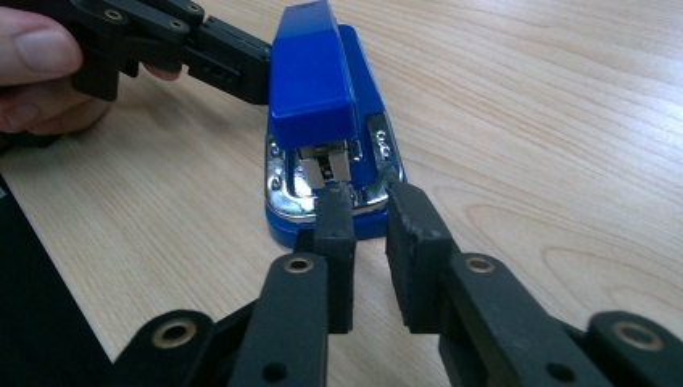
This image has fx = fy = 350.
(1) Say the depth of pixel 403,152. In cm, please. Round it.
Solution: 16 centimetres
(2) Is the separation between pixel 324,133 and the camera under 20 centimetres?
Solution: Yep
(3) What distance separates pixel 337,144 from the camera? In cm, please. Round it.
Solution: 10 centimetres
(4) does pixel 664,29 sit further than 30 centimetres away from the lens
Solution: Nope
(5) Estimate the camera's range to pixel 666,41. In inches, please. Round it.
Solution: 7 inches
